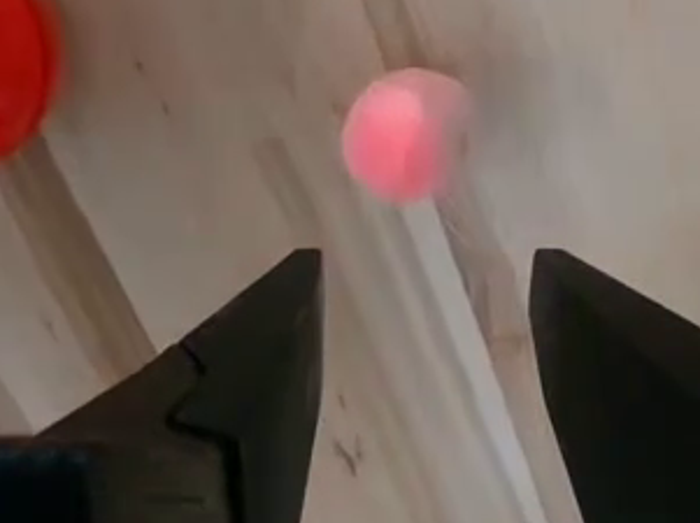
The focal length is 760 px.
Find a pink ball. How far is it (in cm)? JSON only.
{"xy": [410, 108], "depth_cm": 16.9}
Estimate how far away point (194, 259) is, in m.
0.203
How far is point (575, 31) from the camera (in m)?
0.190
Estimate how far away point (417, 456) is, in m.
0.228
